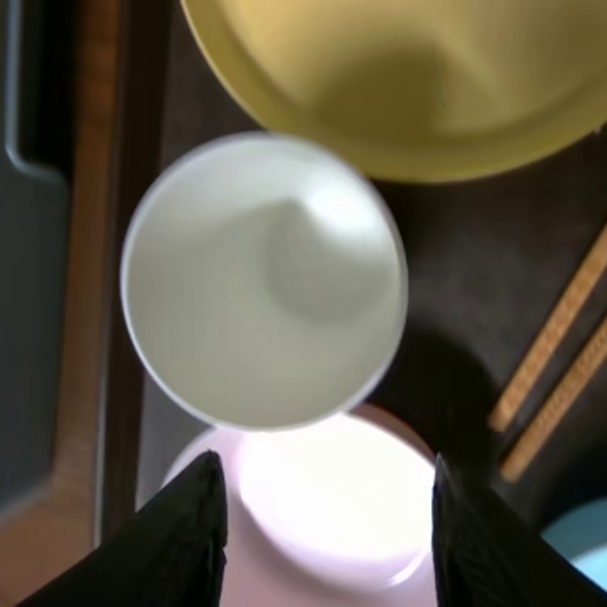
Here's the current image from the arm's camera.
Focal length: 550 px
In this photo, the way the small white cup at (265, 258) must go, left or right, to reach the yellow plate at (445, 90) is right.
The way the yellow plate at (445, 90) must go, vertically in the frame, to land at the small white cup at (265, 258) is down.
